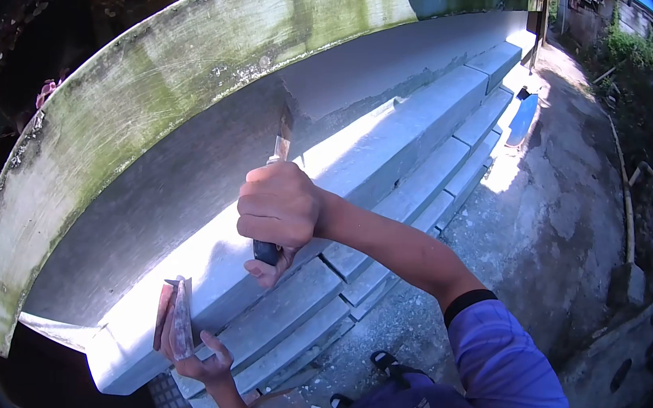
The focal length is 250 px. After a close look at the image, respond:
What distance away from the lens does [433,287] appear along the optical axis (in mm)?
298

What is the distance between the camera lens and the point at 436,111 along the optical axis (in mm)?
421

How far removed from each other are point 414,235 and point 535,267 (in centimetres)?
177.4

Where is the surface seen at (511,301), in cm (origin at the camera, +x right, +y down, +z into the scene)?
(126.9, 68.2, 124.1)

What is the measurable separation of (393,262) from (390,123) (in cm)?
25.4

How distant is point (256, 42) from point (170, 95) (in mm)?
67

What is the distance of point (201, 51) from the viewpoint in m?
0.115

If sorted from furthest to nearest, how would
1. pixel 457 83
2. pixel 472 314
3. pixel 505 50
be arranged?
pixel 505 50 → pixel 457 83 → pixel 472 314

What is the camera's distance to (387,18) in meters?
0.186

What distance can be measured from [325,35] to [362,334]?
1498mm

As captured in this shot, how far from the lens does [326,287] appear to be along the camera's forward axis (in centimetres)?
53.7

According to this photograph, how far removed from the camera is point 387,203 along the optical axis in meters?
0.647

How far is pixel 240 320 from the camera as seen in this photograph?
20.19 inches

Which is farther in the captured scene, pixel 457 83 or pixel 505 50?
pixel 505 50

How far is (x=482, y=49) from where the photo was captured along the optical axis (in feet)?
1.952

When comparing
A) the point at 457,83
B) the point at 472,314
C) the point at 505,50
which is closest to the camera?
the point at 472,314

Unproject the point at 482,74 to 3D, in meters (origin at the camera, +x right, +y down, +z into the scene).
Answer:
(0.422, -0.351, 0.501)

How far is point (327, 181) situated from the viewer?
0.358 meters

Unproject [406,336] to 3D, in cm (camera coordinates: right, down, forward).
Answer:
(48.3, 81.0, 128.6)

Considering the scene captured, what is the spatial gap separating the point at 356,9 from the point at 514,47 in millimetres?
1063

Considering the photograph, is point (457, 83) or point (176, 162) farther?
point (457, 83)

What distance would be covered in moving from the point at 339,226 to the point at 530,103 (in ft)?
7.633

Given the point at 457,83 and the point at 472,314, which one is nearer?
the point at 472,314
